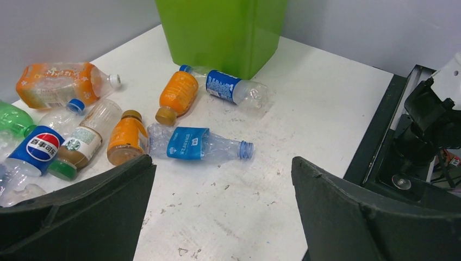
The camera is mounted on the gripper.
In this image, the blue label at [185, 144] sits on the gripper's left.
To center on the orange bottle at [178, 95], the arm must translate left.
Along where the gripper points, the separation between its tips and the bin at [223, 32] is 0.378 m.
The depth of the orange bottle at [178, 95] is 0.481 m.
